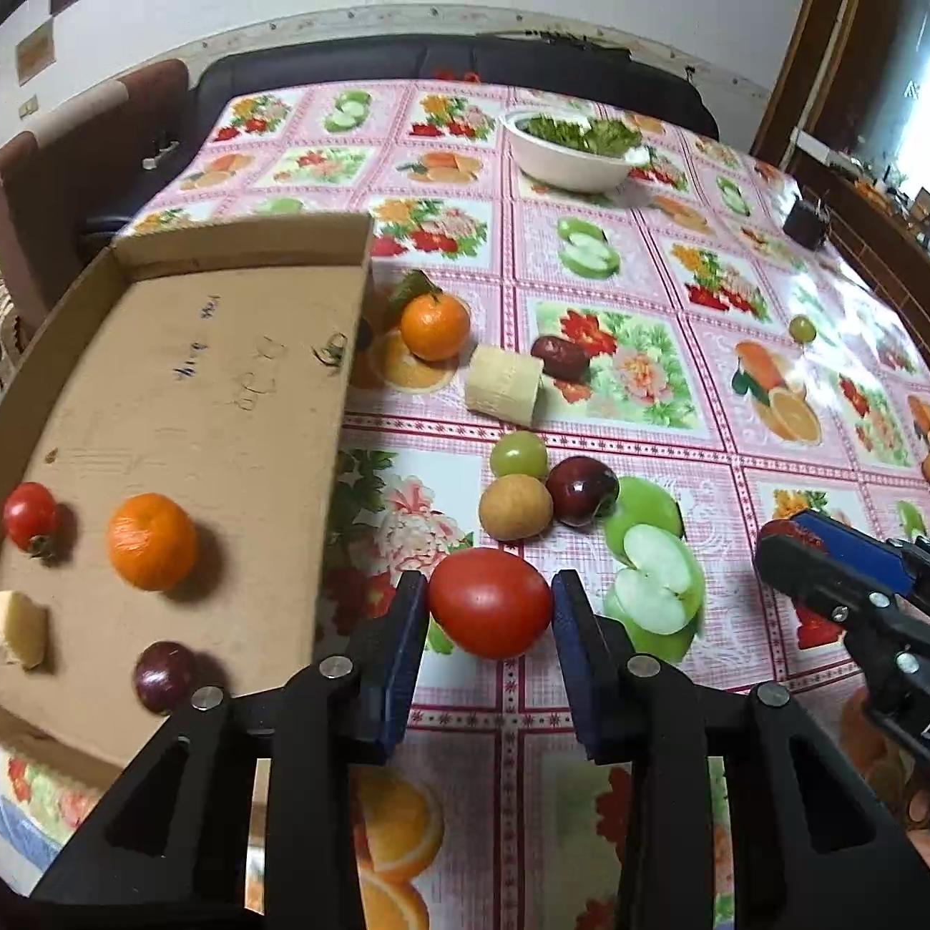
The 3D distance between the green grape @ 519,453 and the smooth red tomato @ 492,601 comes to 8 cm.
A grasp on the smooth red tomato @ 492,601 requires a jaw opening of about 3 cm.
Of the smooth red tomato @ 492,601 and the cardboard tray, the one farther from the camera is the cardboard tray.
